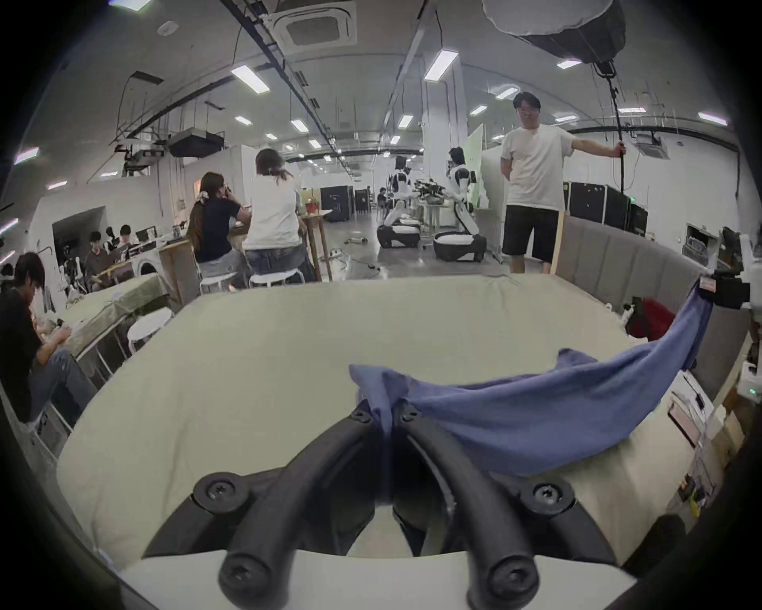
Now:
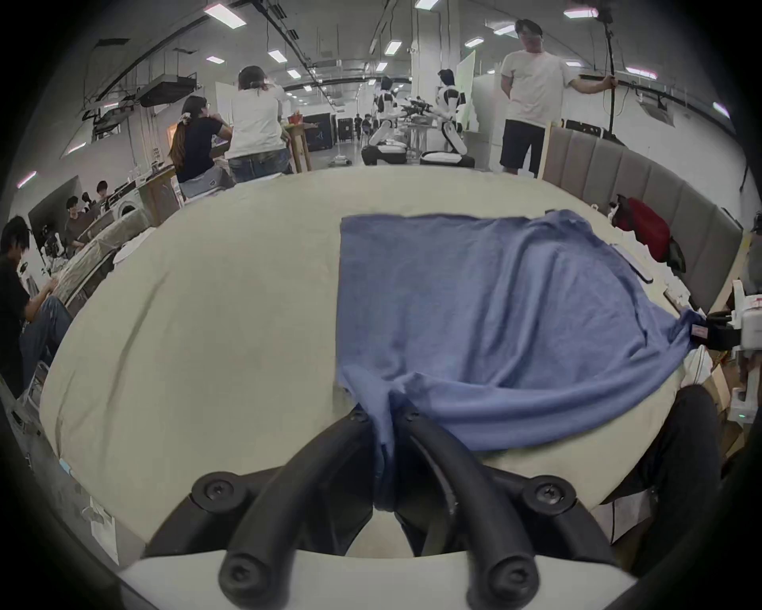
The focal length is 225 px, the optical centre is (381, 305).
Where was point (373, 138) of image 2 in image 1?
[388, 217]
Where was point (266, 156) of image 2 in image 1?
[282, 252]
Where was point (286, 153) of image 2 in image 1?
[302, 248]
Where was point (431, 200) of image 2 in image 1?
[443, 356]
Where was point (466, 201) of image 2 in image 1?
[478, 352]
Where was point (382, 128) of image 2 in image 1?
[397, 208]
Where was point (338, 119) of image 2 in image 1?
[355, 190]
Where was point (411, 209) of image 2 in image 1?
[422, 378]
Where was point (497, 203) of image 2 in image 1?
[509, 346]
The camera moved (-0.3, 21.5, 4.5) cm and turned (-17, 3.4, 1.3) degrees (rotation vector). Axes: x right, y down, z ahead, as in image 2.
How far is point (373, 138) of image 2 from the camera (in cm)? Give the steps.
Same point in image 1: (388, 217)
Lens distortion: too large to triangulate
Depth by eye ≈ 290.6 cm
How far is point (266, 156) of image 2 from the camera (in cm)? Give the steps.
Same point in image 1: (282, 252)
Lens distortion: too large to triangulate
Depth by eye ≈ 100.1 cm
